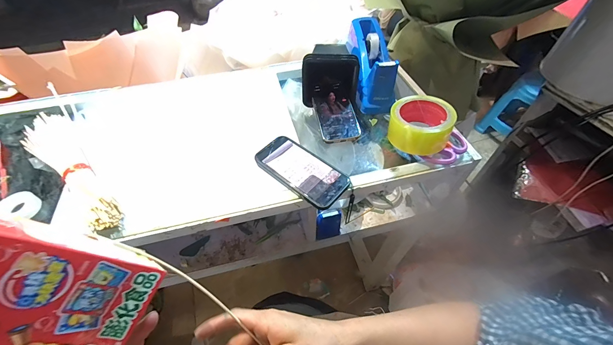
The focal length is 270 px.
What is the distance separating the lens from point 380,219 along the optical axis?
1.896ft

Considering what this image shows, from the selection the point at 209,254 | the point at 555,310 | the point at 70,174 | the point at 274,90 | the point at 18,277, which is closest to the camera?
the point at 18,277

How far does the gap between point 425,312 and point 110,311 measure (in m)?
0.302

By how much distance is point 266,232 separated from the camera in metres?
0.559

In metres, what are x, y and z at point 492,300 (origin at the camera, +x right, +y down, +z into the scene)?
(0.563, 0.388, 0.806)

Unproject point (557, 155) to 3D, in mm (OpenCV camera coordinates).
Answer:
(662, -46, 702)

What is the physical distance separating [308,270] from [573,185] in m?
0.869

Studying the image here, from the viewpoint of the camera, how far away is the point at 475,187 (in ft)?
3.071

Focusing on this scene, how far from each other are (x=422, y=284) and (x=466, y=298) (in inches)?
5.17

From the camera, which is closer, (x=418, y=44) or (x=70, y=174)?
(x=70, y=174)

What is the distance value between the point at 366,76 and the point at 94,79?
2.442 ft

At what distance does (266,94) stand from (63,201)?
0.410m

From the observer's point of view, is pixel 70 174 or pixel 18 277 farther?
pixel 70 174

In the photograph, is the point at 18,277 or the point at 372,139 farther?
the point at 372,139

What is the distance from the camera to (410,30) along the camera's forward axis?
2.396 ft

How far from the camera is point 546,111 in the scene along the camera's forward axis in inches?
27.78

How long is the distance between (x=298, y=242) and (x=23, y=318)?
43.5cm

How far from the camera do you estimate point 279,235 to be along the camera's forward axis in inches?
21.98

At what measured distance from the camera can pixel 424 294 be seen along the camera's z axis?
2.958 feet

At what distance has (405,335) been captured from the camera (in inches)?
11.16

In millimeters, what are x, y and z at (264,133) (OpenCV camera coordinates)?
(-86, -79, 539)

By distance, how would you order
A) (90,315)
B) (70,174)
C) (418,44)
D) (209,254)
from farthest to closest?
(418,44)
(209,254)
(70,174)
(90,315)

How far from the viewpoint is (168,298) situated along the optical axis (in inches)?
39.65
